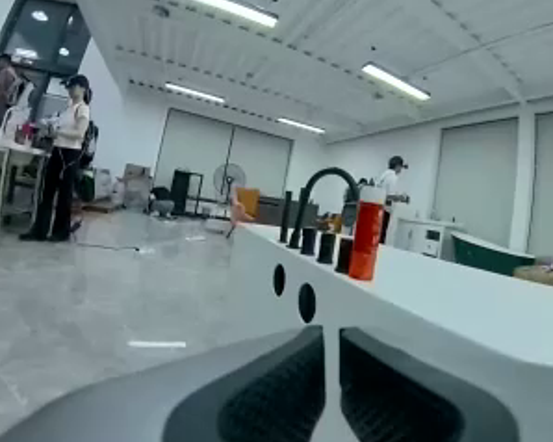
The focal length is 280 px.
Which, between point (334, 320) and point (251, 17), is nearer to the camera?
point (334, 320)

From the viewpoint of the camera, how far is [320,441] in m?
0.707

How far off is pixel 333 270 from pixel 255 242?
59.9 cm

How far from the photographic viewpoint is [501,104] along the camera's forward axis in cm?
323.6

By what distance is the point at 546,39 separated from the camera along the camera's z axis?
1772mm

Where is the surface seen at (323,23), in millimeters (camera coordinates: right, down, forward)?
(486, -2345, 2824)

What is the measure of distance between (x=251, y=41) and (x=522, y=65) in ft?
12.005

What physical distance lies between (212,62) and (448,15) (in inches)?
147.12

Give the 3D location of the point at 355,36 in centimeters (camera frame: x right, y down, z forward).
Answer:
(90.8, -229.2, 293.5)

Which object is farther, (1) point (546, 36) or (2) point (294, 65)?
(2) point (294, 65)

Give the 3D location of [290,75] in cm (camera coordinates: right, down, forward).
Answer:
(17.4, -245.7, 437.4)

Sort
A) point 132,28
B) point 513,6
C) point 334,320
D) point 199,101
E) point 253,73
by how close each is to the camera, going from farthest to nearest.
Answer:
point 199,101
point 253,73
point 132,28
point 513,6
point 334,320

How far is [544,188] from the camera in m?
2.756

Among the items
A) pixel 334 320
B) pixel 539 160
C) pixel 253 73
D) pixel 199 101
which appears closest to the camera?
pixel 334 320

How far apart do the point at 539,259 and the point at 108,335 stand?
3.713 m

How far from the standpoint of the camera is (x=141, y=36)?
375.1cm

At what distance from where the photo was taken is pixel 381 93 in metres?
4.094

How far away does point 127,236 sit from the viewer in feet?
11.061

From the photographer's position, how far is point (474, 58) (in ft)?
7.786

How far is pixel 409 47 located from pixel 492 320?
3.623 meters

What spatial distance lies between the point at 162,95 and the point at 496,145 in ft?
21.622

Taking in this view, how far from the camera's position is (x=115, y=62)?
15.011 ft

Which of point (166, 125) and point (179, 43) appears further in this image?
point (166, 125)
